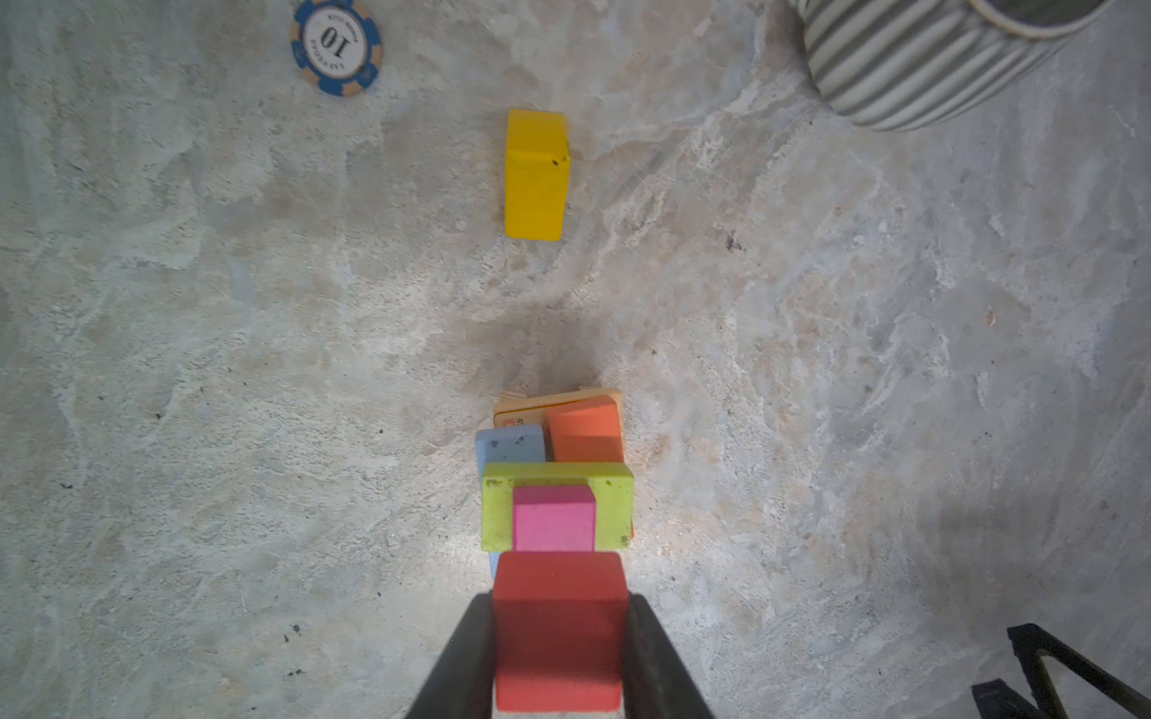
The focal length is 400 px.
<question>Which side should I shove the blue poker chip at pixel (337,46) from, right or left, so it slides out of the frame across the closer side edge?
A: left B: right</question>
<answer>B</answer>
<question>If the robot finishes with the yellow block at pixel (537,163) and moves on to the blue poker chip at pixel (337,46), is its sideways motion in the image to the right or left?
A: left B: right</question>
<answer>A</answer>
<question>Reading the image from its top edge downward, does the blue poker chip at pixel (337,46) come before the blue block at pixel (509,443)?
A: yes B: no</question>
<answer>A</answer>
